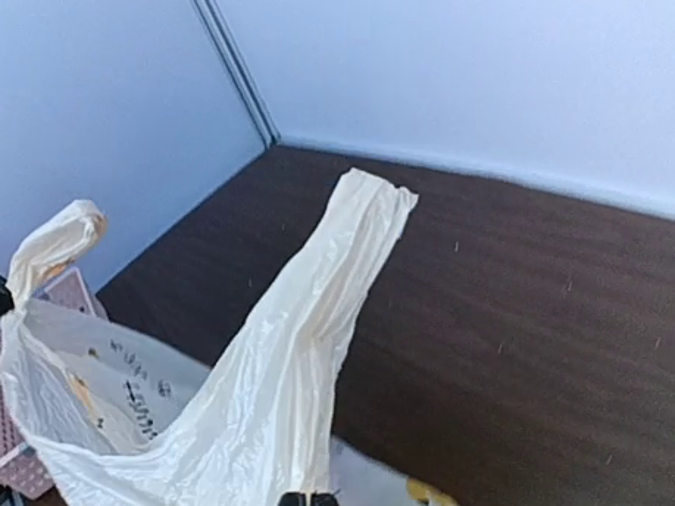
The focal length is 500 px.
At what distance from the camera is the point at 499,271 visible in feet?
1.679

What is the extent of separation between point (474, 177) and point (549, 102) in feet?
0.502

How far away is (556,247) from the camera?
507 millimetres

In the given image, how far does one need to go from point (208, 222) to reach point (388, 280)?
1.212 feet

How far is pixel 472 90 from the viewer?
23.63 inches

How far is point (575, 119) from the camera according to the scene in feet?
1.714

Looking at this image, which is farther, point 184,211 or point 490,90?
point 184,211

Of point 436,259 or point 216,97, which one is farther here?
point 216,97

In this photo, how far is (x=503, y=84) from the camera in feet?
1.841

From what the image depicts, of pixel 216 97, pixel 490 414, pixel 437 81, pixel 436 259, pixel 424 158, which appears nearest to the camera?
pixel 490 414

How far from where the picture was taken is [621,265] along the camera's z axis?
17.96 inches

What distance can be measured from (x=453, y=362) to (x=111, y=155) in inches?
25.75

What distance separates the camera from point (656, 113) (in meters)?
0.443

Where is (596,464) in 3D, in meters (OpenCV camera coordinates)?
(0.201, 0.161, 0.327)

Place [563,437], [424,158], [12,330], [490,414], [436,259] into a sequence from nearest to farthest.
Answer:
[12,330], [563,437], [490,414], [436,259], [424,158]

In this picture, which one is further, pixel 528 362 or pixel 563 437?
pixel 528 362

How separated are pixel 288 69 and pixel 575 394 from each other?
0.681 m

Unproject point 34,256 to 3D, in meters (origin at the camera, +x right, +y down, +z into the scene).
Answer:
(-0.188, 0.003, 0.271)

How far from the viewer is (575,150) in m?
0.548

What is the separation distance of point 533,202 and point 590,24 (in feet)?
0.734

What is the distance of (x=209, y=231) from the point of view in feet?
2.548

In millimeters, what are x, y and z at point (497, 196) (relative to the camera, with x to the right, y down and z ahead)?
(202, -71, 604)

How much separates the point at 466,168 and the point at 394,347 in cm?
30.5
